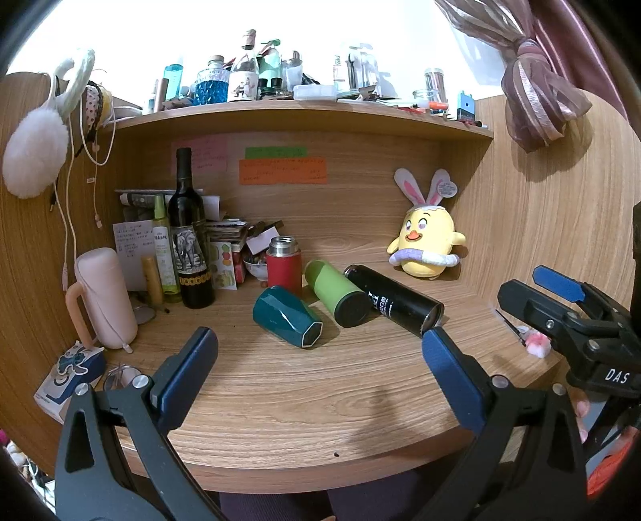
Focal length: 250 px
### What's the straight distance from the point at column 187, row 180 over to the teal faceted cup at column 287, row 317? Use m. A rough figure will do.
0.29m.

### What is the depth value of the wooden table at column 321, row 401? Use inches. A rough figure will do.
10in.

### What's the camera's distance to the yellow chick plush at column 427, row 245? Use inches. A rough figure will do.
20in.

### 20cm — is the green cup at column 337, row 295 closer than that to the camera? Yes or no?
No.

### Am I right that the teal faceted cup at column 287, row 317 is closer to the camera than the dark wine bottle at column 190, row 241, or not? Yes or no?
Yes.

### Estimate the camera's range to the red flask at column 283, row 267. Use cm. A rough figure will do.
41cm.

